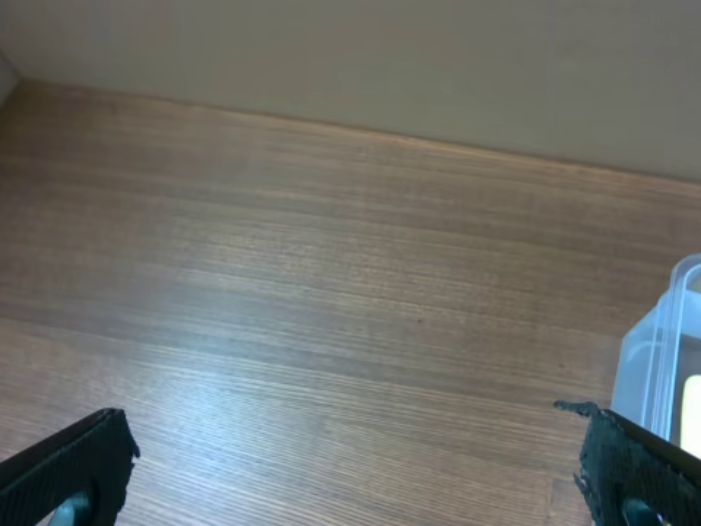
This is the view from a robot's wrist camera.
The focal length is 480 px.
sensor-to-point at column 2, row 433 distance (inches)	14.5
viewer distance to the point at column 357, row 485 (inches)	12.9
3D dist the point at column 653, row 459 to the point at column 527, row 126 (inches)	15.9
farther one between the point at column 527, row 126 and the point at column 364, row 444	point at column 527, row 126
camera range to the point at column 208, row 62 (inches)	18.4
the point at column 484, row 168 distance from lens (inches)	17.8
the point at column 653, row 459 depth estimate (inches)	2.8
